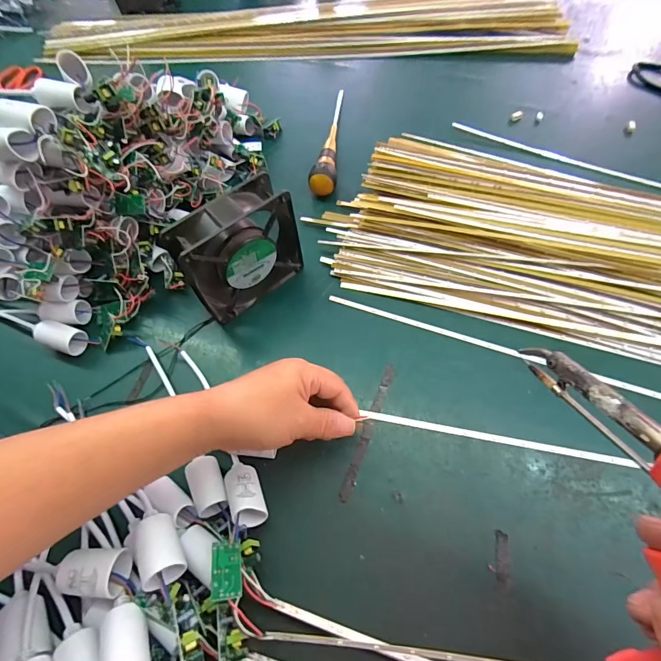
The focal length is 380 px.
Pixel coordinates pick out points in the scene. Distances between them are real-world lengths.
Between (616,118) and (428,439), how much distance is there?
56.5cm

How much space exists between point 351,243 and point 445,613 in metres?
0.363

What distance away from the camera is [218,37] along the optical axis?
0.712 metres

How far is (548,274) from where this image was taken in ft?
1.323

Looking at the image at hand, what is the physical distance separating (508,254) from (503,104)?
1.108 feet

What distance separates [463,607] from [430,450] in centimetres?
11.6

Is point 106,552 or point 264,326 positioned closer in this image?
point 106,552

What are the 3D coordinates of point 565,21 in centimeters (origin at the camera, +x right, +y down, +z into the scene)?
(42.6, -56.0, 68.7)

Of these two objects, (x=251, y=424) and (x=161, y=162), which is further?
(x=161, y=162)

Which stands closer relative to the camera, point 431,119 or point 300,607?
point 300,607

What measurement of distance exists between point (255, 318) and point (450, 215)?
248mm

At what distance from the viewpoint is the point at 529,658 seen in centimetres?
27.4

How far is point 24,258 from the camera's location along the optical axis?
397 mm

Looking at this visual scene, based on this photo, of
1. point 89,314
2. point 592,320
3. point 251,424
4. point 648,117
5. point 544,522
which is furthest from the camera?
point 648,117

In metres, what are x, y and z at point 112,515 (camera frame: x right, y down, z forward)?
(-0.185, 0.157, 0.322)

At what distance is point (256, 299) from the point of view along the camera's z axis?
17.13 inches

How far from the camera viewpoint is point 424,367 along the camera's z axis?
38.5 cm

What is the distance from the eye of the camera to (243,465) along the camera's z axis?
0.339m

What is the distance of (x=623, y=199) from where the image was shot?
0.416 metres

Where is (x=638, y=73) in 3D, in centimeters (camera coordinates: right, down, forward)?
(49.4, -41.1, 60.7)

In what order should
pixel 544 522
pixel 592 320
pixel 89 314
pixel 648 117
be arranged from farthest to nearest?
pixel 648 117 > pixel 89 314 > pixel 592 320 > pixel 544 522

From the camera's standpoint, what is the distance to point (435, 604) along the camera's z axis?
0.951 ft

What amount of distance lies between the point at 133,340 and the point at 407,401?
30.4 centimetres
